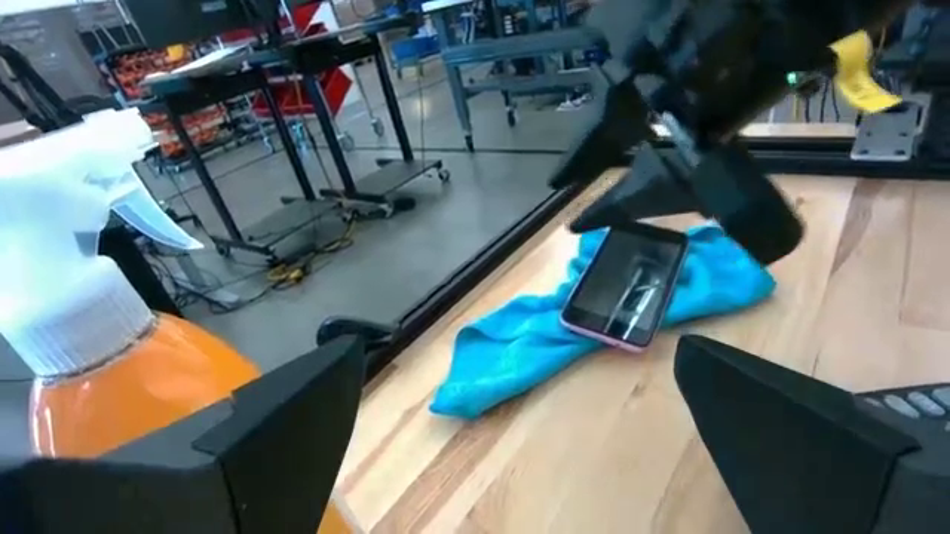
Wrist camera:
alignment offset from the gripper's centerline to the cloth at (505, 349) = Right 1.1 centimetres and down 14.3 centimetres.
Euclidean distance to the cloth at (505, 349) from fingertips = 29.8 centimetres.
